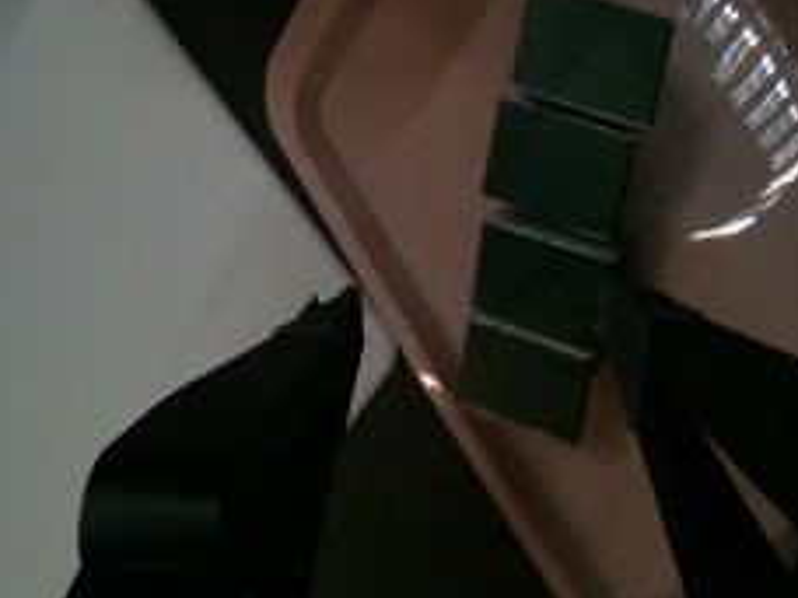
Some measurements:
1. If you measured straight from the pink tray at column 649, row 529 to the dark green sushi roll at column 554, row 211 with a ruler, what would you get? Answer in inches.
4.0 in
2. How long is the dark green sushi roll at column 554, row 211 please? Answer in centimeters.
Somewhere around 3.7 cm.
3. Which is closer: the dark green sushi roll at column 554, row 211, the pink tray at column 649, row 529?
the dark green sushi roll
